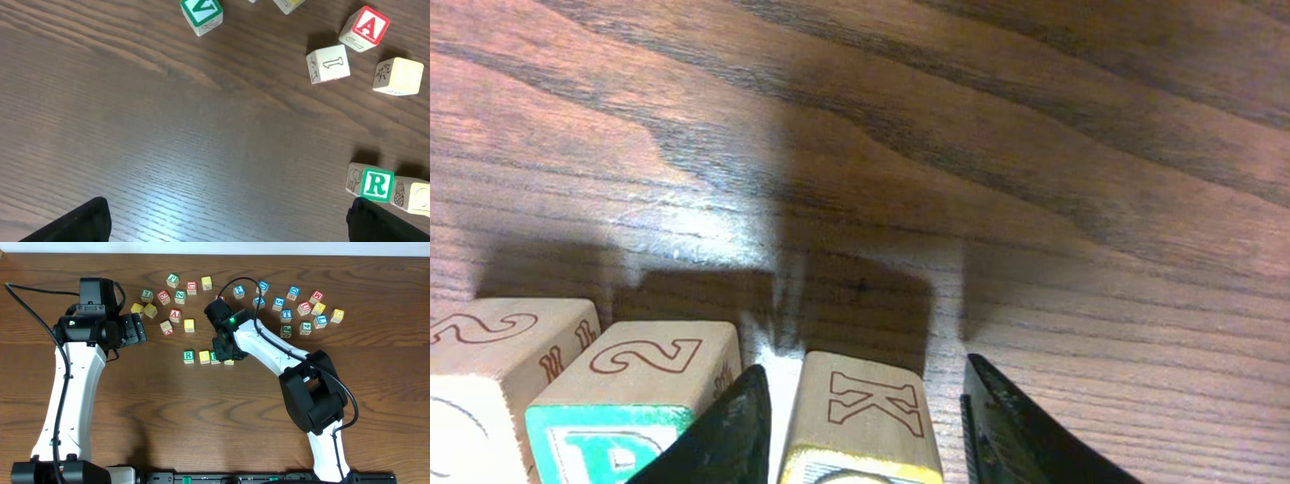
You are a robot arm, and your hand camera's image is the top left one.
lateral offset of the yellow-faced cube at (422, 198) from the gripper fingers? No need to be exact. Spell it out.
Right nineteen centimetres.

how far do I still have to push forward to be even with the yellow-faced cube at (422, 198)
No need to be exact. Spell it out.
Thirteen centimetres.

